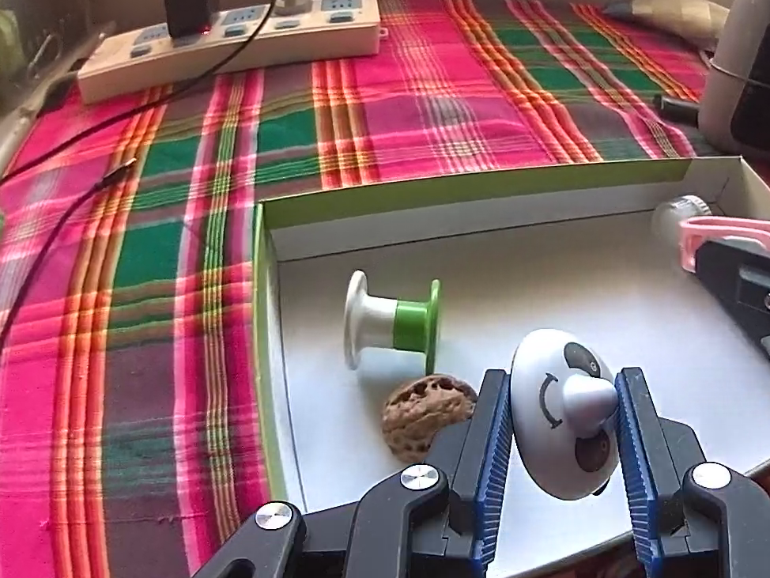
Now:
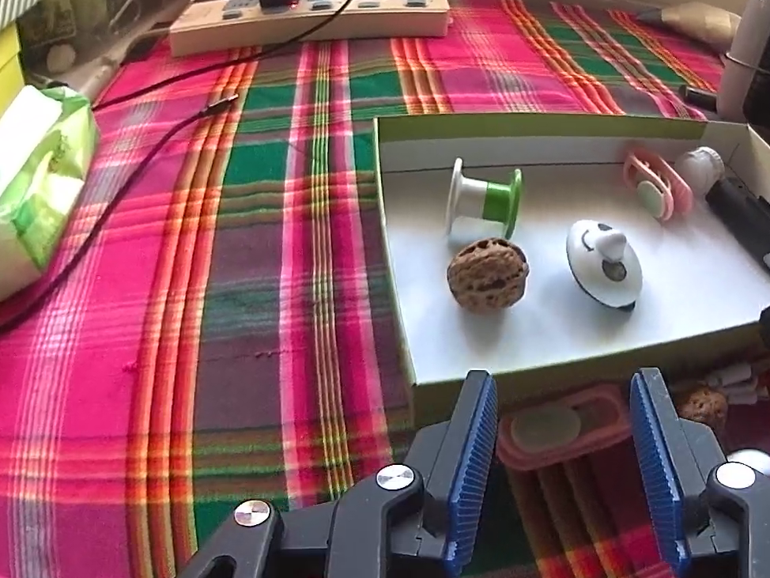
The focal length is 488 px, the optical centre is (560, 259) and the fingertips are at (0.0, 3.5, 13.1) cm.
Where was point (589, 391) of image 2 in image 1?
out of view
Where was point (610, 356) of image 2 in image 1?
[564, 559]
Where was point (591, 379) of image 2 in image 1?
[539, 574]
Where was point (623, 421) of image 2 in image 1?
out of view
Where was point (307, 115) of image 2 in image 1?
[207, 180]
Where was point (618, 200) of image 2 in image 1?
[579, 272]
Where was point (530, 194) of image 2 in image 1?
[465, 279]
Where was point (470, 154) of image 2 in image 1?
[390, 232]
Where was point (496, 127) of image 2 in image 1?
[419, 195]
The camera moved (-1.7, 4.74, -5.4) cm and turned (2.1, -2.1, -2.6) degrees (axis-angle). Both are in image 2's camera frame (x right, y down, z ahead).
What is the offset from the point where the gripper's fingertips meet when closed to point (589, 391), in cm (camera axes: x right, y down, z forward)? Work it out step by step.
In image 1: out of view, so can't triangulate
Depth by eye ~ 15.9 cm
Right of the camera = (x - centre x) * depth / focal length = (589 - 560) * 15.9 / 488 = 0.9 cm
Down from the camera = (y - centre y) * depth / focal length = (391 - 259) * 15.9 / 488 = 4.3 cm
Offset = (right, down, depth) - fingertips = (0.9, 4.3, 15.9) - (0.0, 3.5, 13.1) = (0.9, 0.8, 2.8) cm
Between the fingers? no
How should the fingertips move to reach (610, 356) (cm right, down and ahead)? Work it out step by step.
In image 1: (564, 559)
Lens distortion: too large to triangulate
Depth by eye ~ 15.4 cm
Right of the camera = (x - centre x) * depth / focal length = (610 - 560) * 15.4 / 488 = 1.6 cm
Down from the camera = (y - centre y) * depth / focal length = (356 - 259) * 15.4 / 488 = 3.1 cm
Offset = (right, down, depth) - fingertips = (1.6, 3.1, 15.4) - (0.0, 3.5, 13.1) = (1.6, -0.4, 2.3) cm
Between the fingers? no
